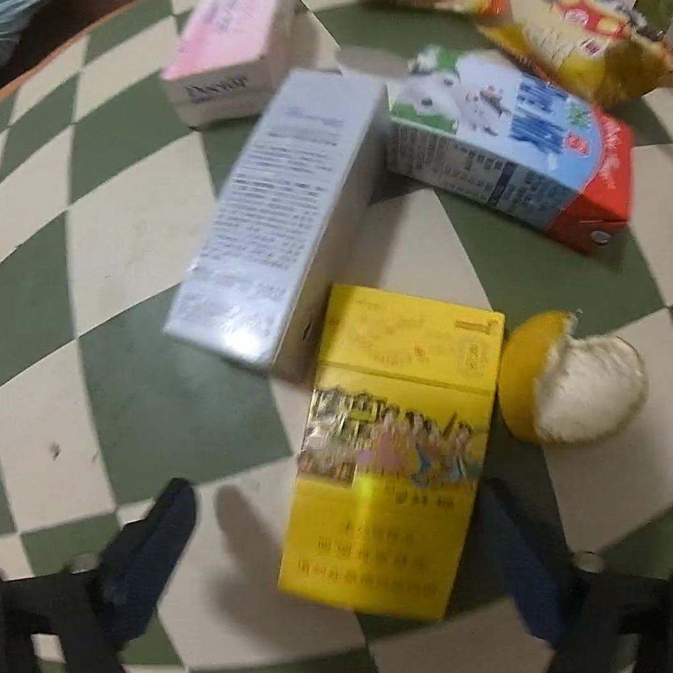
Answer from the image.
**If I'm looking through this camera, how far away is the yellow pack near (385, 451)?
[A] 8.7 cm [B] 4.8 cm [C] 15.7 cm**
A

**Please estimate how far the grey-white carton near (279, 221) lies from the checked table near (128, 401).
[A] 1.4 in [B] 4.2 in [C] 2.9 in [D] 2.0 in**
C

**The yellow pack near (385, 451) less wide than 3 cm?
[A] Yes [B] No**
B

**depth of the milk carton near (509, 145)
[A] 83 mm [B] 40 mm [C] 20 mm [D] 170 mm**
A

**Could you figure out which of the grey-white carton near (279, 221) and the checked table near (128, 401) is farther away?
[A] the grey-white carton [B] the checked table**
B

